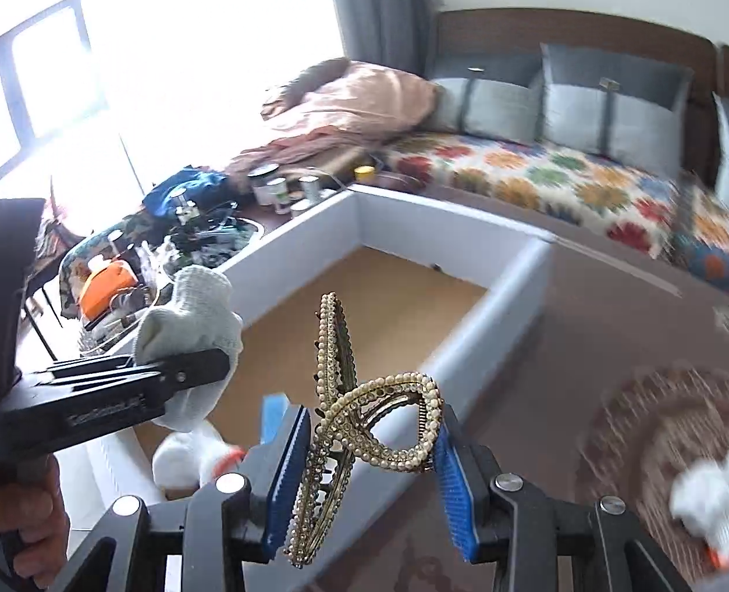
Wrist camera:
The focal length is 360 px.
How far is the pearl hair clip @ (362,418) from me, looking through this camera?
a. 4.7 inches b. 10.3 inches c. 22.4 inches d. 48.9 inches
a
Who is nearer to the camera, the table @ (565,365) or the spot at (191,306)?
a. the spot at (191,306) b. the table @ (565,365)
a
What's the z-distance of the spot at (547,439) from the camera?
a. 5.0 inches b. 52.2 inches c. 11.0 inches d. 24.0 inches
c
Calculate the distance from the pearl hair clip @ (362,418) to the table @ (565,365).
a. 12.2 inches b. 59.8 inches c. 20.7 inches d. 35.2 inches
a
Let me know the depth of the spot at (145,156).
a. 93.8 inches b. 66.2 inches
a
